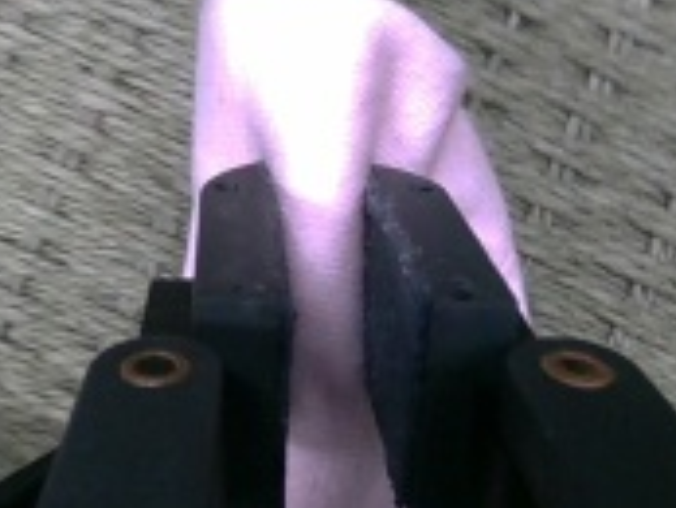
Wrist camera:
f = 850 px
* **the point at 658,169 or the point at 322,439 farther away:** the point at 658,169
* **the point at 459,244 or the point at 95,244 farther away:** the point at 95,244
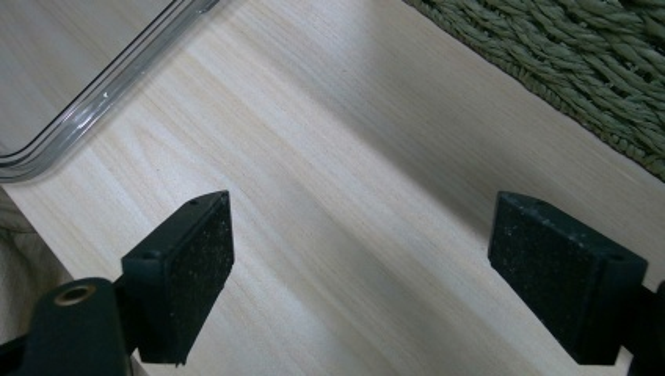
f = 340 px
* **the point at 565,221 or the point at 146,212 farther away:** the point at 146,212
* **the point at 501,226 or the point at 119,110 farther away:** the point at 119,110
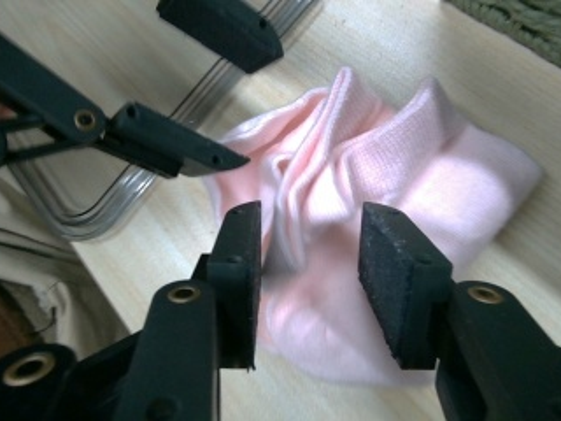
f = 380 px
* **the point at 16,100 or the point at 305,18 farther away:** the point at 305,18
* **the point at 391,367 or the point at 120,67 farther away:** the point at 120,67
